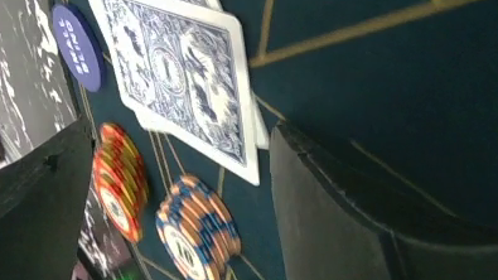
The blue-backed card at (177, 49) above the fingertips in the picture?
yes
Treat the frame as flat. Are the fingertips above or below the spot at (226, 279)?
above
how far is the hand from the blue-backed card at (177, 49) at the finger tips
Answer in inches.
1.5 inches
